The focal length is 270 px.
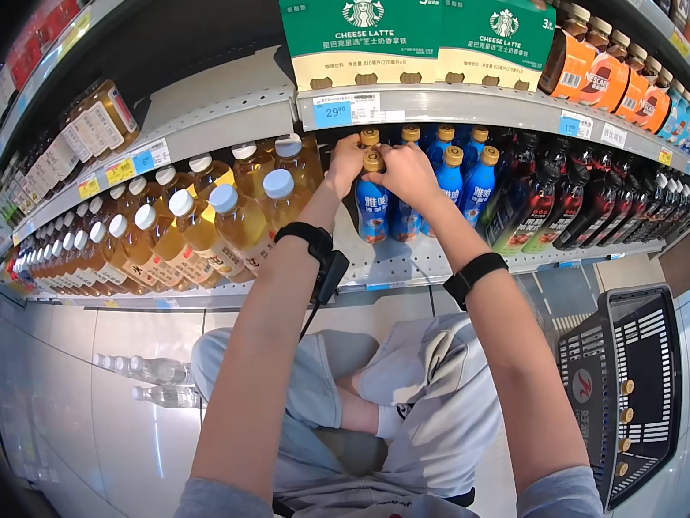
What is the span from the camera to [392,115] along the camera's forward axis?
0.979 feet

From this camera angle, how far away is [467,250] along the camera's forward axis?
0.26 metres

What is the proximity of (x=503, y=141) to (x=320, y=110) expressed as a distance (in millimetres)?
372

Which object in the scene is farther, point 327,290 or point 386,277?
point 386,277

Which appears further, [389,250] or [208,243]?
[389,250]

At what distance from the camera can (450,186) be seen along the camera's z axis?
41.4 centimetres

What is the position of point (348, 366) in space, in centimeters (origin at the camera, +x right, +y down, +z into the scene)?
(0.5, 24.1, 58.0)

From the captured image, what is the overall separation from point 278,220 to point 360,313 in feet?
1.07

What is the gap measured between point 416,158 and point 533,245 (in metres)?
0.36

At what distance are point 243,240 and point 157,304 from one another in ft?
1.36

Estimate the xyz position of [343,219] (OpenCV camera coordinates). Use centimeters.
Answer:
(-0.4, -8.6, 58.7)

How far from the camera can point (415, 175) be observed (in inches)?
12.69

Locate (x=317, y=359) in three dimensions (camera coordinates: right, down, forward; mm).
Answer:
(-52, 186, 480)

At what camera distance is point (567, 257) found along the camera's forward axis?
502 mm

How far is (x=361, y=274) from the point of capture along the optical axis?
1.754ft

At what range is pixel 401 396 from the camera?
1.412ft

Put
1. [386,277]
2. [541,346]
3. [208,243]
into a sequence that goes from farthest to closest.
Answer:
[386,277], [208,243], [541,346]

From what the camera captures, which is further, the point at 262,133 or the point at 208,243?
the point at 208,243

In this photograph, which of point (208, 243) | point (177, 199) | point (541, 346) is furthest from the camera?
point (208, 243)

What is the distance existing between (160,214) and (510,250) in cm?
68.1

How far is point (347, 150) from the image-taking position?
373 millimetres

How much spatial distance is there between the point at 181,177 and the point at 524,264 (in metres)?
0.73

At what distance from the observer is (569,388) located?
431mm
